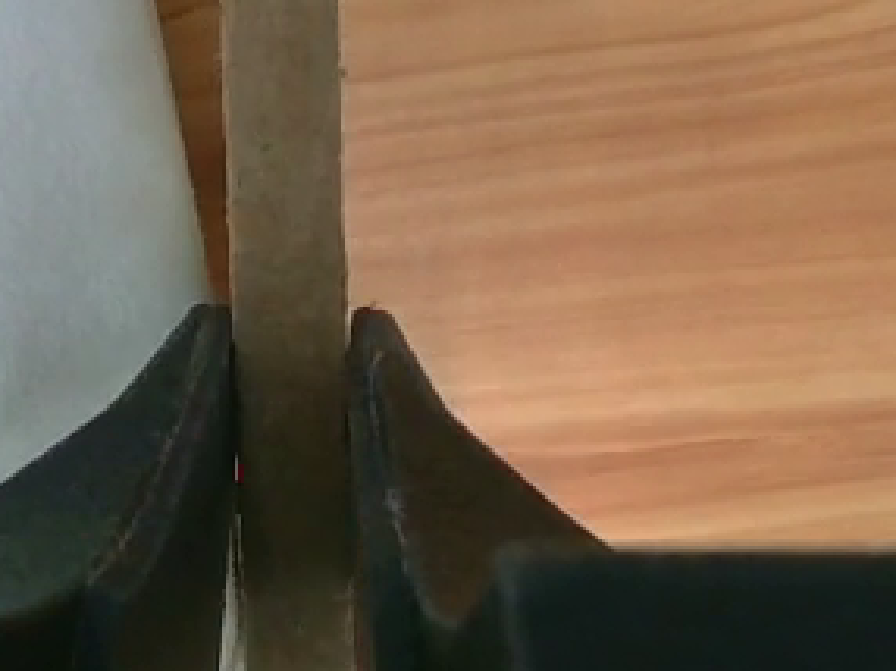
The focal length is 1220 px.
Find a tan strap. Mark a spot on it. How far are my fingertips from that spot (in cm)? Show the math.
Where the fingertips would meet: at (295, 340), depth ≈ 14.9 cm
Tan strap: at (305, 202), depth ≈ 13.0 cm
Forward = object depth - fingertip depth = 13.0 - 14.9 = -1.9 cm
Right of the fingertips ≈ 0.2 cm
Down from the fingertips ≈ -1.7 cm
Straight-line distance = √(forward² + right² + down²) = √((-1.9)² + 0.2² + (-1.7)²) = 2.6 cm
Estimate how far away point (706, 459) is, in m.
0.297
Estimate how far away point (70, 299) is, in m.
0.263
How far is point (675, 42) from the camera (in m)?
0.286
